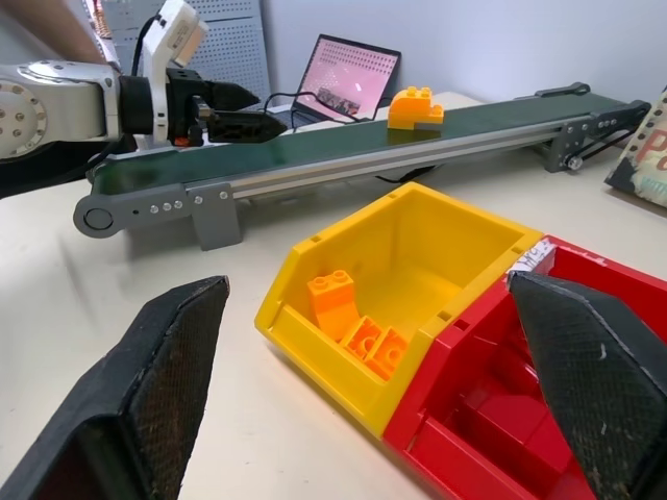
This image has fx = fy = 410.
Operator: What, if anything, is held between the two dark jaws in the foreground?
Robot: The foreground jaws are open and do not appear to be holding anything.
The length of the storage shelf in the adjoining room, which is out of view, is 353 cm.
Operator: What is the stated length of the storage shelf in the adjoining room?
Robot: The storage shelf in the adjoining room is stated to be 353 cm long.
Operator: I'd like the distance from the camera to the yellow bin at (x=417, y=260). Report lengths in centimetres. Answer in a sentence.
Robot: It's roughly 36.9 centimetres from the lens.
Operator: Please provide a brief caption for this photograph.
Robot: Robot workspace with conveyor and sorting bins
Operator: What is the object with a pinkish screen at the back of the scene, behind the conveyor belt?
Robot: An open laptop
